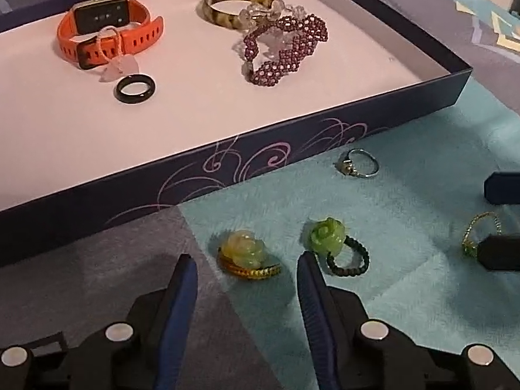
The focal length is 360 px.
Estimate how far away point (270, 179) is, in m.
0.16
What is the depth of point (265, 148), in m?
0.15
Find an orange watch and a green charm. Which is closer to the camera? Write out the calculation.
Orange watch: at (82, 43), depth: about 19.0 cm
Green charm: at (326, 239), depth: about 13.7 cm
Comparison: 13.7 < 19.0
Answer: green charm
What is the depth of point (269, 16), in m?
0.24
